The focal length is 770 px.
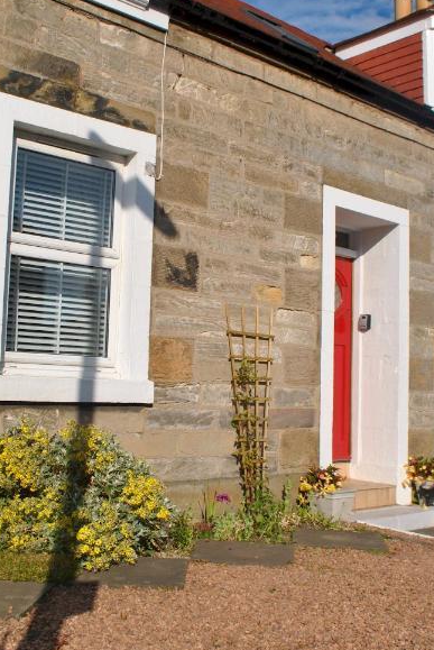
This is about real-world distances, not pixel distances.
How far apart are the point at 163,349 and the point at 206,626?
7.84ft

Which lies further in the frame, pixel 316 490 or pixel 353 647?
pixel 316 490

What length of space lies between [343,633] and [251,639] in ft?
1.53

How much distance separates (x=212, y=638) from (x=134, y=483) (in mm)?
1455

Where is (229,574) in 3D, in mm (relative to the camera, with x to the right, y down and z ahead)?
(76, 1499, 4745)

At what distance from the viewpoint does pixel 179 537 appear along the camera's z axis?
17.4 feet

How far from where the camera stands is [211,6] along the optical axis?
7.03 meters

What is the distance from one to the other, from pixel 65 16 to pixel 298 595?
4127 mm

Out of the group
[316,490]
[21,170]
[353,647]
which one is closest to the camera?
[353,647]

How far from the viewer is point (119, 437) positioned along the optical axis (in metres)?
5.43

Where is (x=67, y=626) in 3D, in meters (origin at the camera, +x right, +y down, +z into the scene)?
(-0.69, 1.39, 3.66)

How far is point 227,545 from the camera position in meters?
5.39

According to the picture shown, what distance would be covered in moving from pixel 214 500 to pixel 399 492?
238cm

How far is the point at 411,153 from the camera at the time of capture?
7.99 meters

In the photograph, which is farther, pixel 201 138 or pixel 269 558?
pixel 201 138

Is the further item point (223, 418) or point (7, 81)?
point (223, 418)

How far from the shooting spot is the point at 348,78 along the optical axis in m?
7.14

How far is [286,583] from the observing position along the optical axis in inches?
181

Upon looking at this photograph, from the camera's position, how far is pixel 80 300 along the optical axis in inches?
220

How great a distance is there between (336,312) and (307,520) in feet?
7.91

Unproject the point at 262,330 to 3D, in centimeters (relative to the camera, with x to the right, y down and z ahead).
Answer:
(38, 4, 641)

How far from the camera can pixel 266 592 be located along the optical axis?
438 centimetres

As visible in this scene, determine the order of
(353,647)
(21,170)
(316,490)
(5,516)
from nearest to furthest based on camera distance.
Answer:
(353,647), (5,516), (21,170), (316,490)
